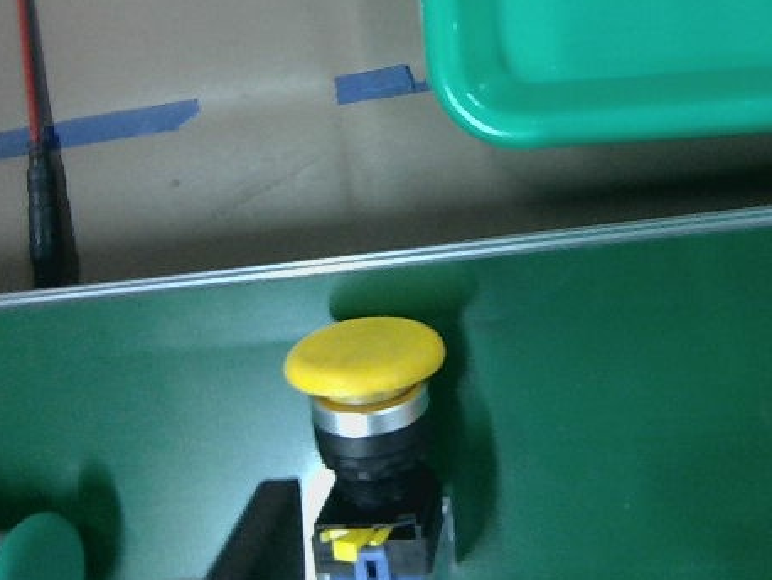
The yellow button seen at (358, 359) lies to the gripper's left.
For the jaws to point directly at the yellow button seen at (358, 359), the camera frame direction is up.
